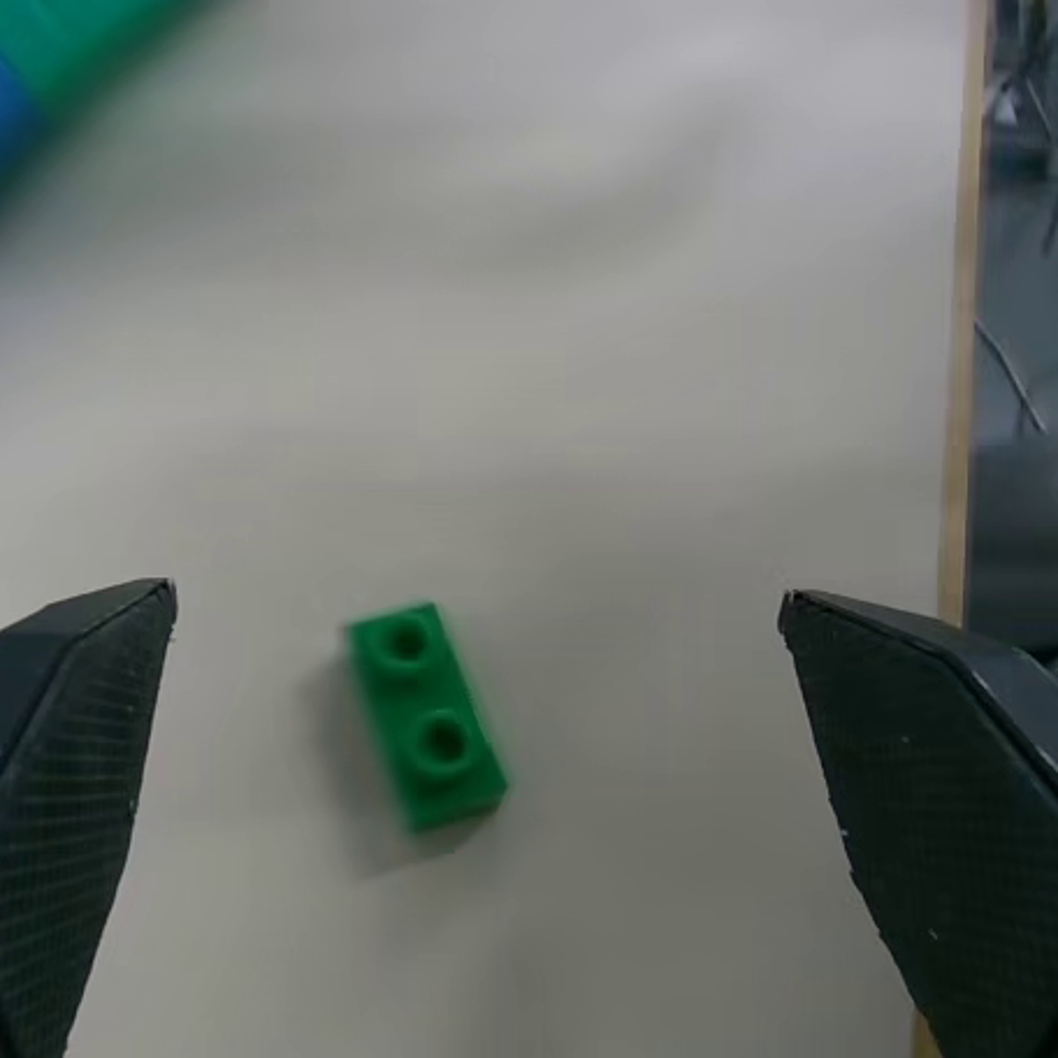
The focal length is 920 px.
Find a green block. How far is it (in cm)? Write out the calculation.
Pixel: (435, 748)
Edge pixels: (383, 616), (464, 817)
Size in pixels = √((464 - 383)² + (817 - 616)²) = 217 px
Actual size ≈ 3.2 cm
Depth = focal length · actual size / size in pixels = 920 · 3.2 / 217 = 13.6 cm
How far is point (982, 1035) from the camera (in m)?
0.067
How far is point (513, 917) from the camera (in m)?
0.123
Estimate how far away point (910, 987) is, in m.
0.076
